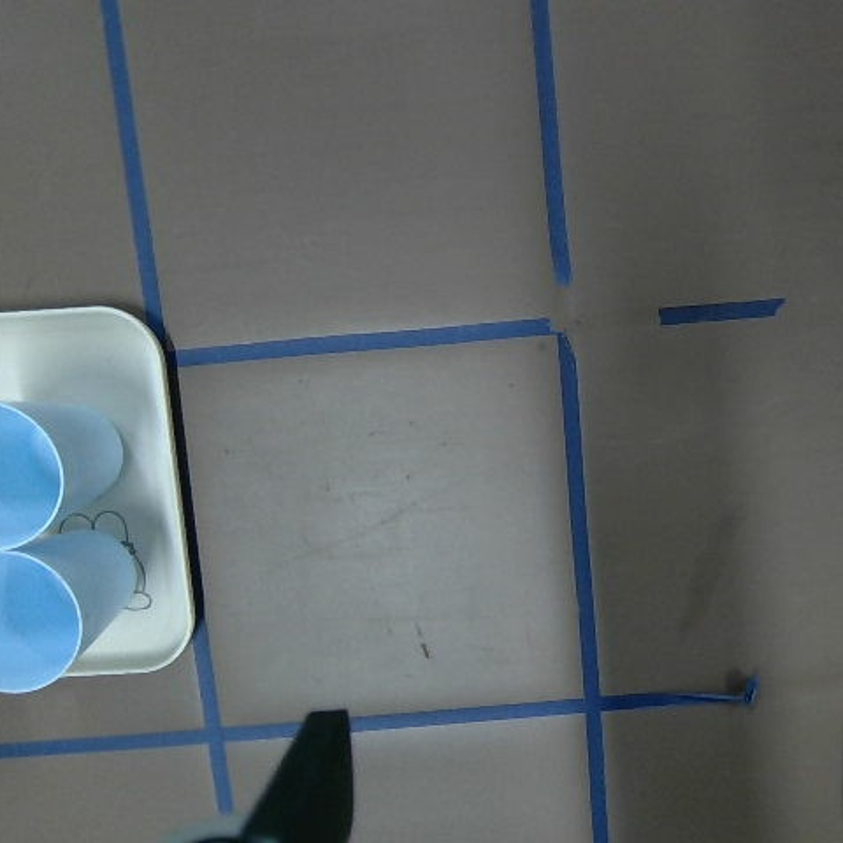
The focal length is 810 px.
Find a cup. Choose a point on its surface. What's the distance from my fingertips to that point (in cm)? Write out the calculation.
Where the fingertips would meet: at (602, 717), depth ≈ 16.0 cm
Cup: at (50, 596), depth ≈ 45.8 cm
Forward = object depth − fingertip depth = 45.8 − 16.0 = 29.8 cm
Right of the fingertips ≈ -29.0 cm
Down from the fingertips ≈ 4.1 cm
Total distance = √(forward² + right² + down²) = √(29.8² + (-29.0)² + 4.1²) = 41.8 cm
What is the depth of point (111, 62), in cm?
45.8
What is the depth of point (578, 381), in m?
0.487
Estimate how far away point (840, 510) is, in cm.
49.9
